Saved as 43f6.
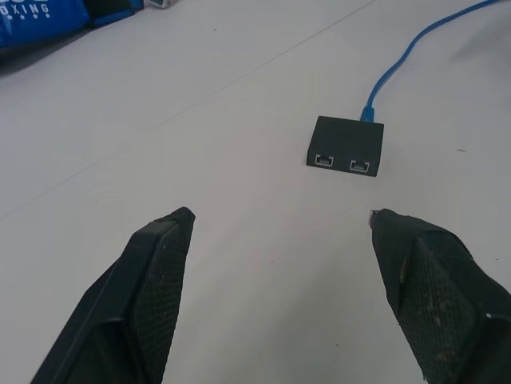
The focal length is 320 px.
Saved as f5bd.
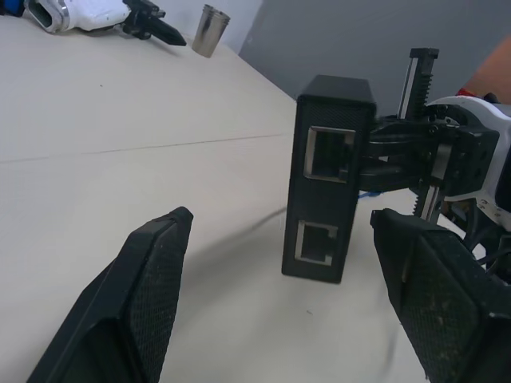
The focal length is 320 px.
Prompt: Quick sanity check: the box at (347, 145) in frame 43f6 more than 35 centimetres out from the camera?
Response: no

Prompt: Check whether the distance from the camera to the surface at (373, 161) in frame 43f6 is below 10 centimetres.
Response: no

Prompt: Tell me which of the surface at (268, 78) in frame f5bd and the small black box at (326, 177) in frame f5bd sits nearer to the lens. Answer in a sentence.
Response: Looking at the surface at (268, 78) in frame f5bd and the small black box at (326, 177) in frame f5bd, the camera sits closer to the small black box at (326, 177) in frame f5bd.

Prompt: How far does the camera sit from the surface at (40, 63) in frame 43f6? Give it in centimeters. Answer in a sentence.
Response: The surface at (40, 63) in frame 43f6 sits 44.5 centimetres from the camera.

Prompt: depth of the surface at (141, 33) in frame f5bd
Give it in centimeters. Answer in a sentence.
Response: The surface at (141, 33) in frame f5bd appears at a camera distance of 53.2 centimetres.

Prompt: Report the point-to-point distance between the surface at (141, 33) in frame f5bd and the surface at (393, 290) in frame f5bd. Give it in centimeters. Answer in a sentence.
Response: The surface at (141, 33) in frame f5bd and the surface at (393, 290) in frame f5bd sit about 58.7 centimetres from each other.

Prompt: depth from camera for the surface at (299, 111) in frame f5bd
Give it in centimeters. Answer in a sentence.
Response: The z-distance from the camera to the surface at (299, 111) in frame f5bd is 9.9 centimetres.

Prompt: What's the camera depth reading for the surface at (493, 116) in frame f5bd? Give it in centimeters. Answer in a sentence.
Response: The camera sees the surface at (493, 116) in frame f5bd at a depth of 16.3 centimetres.

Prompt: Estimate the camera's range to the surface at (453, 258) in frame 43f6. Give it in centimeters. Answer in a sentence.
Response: The camera sees the surface at (453, 258) in frame 43f6 at a depth of 6.6 centimetres.

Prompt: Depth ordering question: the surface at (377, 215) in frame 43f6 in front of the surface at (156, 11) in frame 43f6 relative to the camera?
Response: yes

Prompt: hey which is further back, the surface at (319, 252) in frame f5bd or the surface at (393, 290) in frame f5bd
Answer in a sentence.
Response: Of the two, the surface at (319, 252) in frame f5bd and the surface at (393, 290) in frame f5bd, the farther is the surface at (319, 252) in frame f5bd.

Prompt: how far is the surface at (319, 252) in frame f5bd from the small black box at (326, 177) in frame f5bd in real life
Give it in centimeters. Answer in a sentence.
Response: Measured point to point, the small black box at (326, 177) in frame f5bd and the surface at (319, 252) in frame f5bd are 3.0 centimetres apart.

